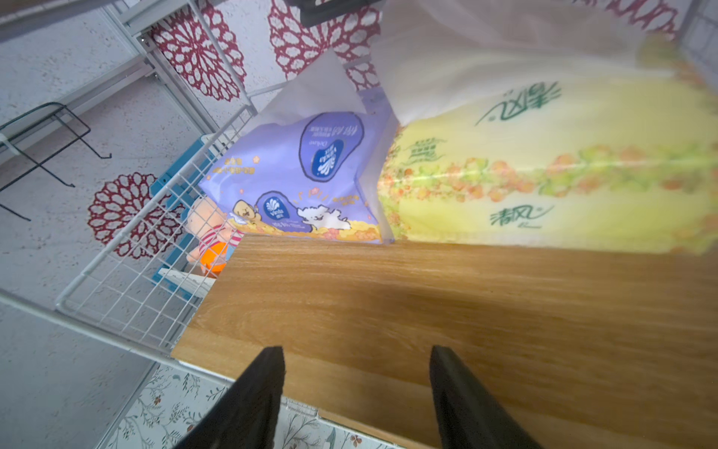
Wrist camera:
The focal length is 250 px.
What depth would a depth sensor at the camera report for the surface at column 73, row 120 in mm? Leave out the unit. 435
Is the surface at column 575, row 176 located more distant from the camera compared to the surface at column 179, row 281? No.
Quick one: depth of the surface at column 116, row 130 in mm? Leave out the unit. 500
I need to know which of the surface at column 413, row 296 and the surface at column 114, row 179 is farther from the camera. surface at column 114, row 179
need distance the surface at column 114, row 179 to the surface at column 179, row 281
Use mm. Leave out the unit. 232
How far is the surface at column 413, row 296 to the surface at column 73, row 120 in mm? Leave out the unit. 633
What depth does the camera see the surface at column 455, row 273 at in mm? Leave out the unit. 137
